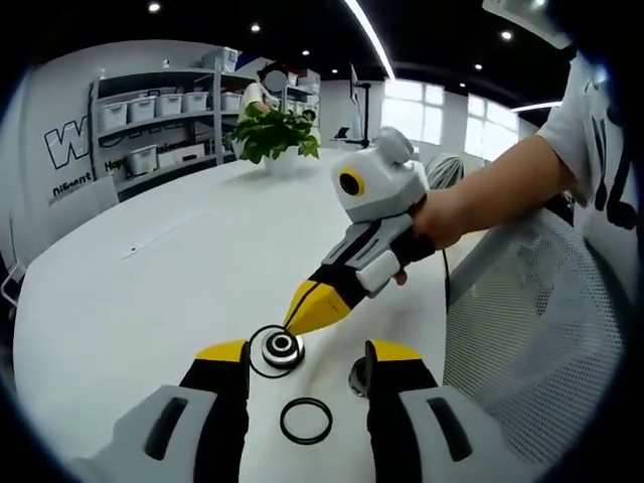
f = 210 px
camera to the spot at (289, 99) distance pls
A rough figure will do. 355 cm.
What distance separates the spot at (215, 193) from the spot at (283, 346)? A rough figure will do. Estimated: 63 cm.
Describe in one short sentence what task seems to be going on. Someone is using a hand-held gripper to handle a black ring around a small round metal part on a white table.
How far away from the viewer does the spot at (283, 346) sit? A rough figure will do. That's 19 cm.
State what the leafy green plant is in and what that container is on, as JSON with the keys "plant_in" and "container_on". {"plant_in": "white pot", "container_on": "white table"}
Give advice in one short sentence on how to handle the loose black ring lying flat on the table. Grip the thin ring gently by its edge, keeping the fingertips close to the tabletop.
